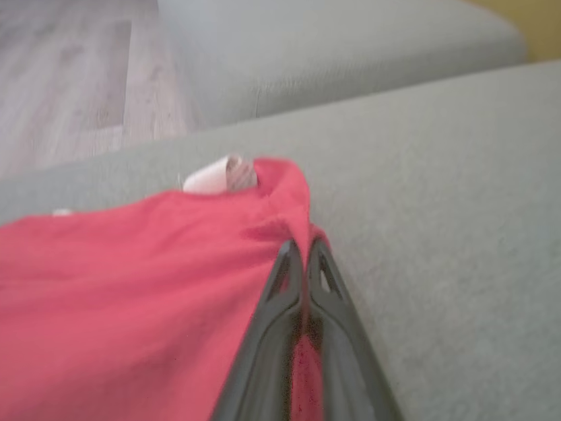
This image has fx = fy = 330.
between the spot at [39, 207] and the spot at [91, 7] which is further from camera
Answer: spot at [91, 7]
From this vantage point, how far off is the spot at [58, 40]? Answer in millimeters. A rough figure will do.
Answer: 1710
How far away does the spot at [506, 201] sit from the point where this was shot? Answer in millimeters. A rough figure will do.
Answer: 184
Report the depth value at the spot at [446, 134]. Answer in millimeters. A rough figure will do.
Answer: 243
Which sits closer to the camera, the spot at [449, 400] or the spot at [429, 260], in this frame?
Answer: spot at [449, 400]
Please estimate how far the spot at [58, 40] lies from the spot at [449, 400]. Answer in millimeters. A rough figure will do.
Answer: 2181
